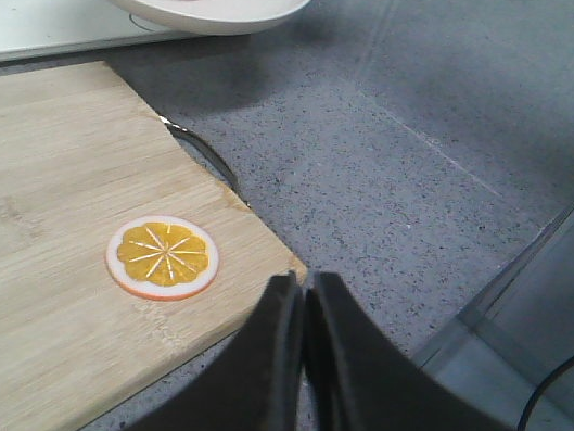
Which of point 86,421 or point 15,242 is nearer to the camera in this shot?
point 86,421

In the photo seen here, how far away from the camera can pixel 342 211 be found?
0.380 m

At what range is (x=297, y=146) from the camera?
0.422m

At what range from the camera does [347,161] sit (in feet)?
1.391

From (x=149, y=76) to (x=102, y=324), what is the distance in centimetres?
24.4

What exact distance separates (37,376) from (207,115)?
23.8 cm

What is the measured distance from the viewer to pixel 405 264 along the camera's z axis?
0.357 m

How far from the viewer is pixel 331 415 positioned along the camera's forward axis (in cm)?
9.0

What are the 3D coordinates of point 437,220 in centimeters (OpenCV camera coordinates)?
(11.4, 0.4, 39.9)

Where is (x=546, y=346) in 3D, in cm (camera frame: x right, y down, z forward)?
(58.2, 29.3, 120.3)

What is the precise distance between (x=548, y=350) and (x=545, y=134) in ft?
2.710

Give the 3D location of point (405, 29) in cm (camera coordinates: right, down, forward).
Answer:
(14.9, -23.3, 65.5)

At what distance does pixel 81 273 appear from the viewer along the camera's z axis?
0.276 metres

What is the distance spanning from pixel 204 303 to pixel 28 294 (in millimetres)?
83

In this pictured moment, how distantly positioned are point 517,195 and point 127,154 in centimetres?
31.8

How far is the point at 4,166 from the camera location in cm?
31.2

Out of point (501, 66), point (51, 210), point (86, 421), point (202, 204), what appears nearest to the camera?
point (86, 421)

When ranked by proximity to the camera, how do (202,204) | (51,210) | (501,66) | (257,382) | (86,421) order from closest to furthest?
(257,382), (86,421), (51,210), (202,204), (501,66)

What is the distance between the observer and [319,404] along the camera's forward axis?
0.104m

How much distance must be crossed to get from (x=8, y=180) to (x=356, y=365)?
28.3cm

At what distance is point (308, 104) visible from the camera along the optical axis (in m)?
0.471

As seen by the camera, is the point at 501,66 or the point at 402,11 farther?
the point at 402,11

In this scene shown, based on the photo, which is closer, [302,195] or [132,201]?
[132,201]
